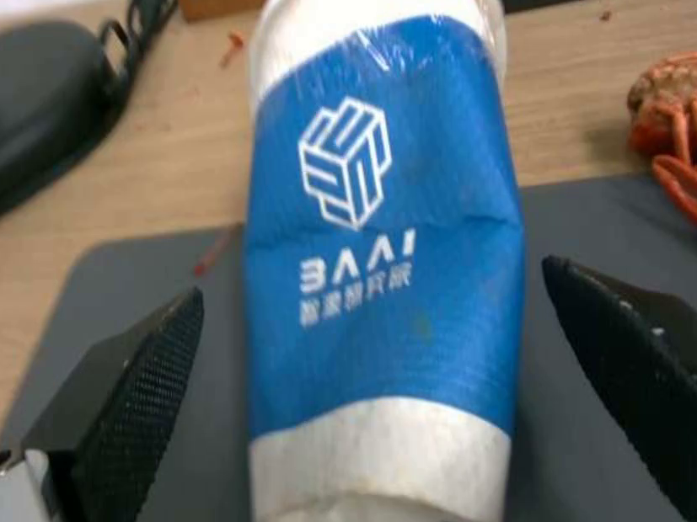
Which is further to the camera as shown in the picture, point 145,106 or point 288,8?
point 145,106

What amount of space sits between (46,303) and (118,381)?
0.19m

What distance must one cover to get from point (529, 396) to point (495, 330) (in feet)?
0.17

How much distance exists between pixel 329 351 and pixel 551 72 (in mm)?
209

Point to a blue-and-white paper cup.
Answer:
(377, 194)

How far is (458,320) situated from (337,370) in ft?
0.12

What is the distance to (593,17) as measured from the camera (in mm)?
275

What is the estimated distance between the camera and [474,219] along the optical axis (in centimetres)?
11.9

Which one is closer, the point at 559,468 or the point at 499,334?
the point at 499,334

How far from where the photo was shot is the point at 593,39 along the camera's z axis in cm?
26.2

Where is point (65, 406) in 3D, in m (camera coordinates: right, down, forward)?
(-0.054, 0.021, 0.076)

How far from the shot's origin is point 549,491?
133 millimetres

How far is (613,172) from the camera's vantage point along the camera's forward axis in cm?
20.0

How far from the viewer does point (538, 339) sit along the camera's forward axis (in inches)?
6.31

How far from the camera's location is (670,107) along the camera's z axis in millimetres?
183

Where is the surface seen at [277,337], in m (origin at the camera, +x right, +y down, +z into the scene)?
(-0.023, 0.019, 0.133)

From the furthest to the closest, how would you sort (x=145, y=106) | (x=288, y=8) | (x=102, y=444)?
(x=145, y=106) → (x=288, y=8) → (x=102, y=444)

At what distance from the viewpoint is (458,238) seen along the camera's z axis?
0.390ft
